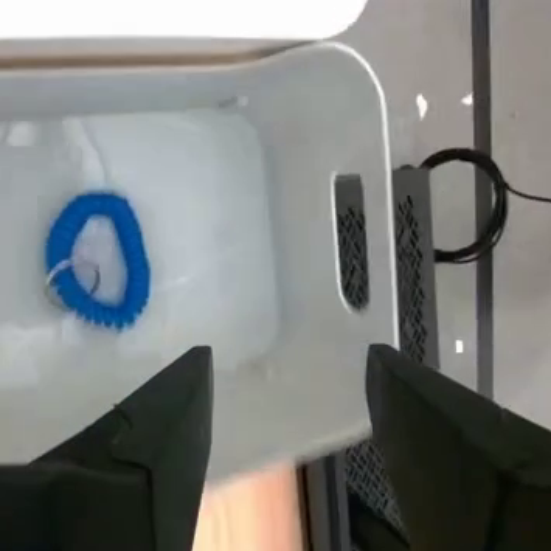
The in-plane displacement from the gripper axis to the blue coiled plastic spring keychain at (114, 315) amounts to 63 mm to the left and 33 mm down.
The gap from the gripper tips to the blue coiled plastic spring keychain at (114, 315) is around 120 mm.
